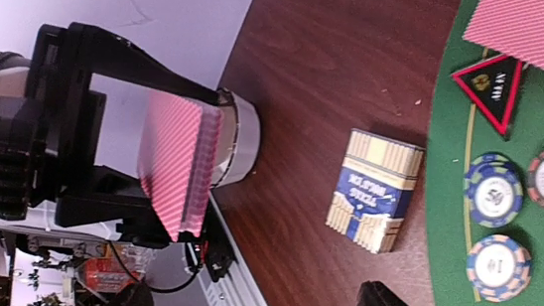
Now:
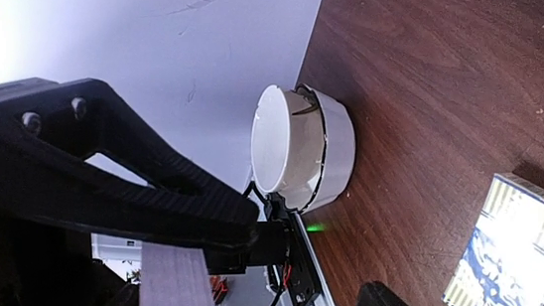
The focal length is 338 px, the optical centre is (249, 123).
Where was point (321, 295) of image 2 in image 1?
[234, 261]
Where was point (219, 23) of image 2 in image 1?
[156, 39]
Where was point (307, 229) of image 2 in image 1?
[220, 206]
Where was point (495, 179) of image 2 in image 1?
[353, 132]
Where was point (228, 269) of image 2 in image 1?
[155, 240]
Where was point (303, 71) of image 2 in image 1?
[221, 82]
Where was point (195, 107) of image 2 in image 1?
[127, 109]
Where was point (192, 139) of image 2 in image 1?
[121, 138]
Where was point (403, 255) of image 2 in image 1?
[297, 207]
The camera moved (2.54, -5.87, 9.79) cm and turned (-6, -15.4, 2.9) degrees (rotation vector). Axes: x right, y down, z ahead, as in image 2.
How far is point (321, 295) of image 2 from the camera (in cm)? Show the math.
In image 1: (234, 261)
Lens distortion: too large to triangulate
Depth by eye ≈ 35.9 cm
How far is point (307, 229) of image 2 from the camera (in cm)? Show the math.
In image 1: (220, 206)
Lens distortion: small
Corrected for the turn = (220, 206) rotated by (6, 15.4, -2.9) degrees = (315, 169)
Shift in y = 169 − 229 = -60 px
Pixels from centre = 169 − 123 = 46 px
Depth = (focal length × move down − pixels from centre × move ahead) ÷ shift = (338 × (-5.87) − 46 × 9.79) ÷ (-60) = (-1984.06 − 450.34) ÷ (-60) = -2434.4 ÷ (-60) = 40.6 cm
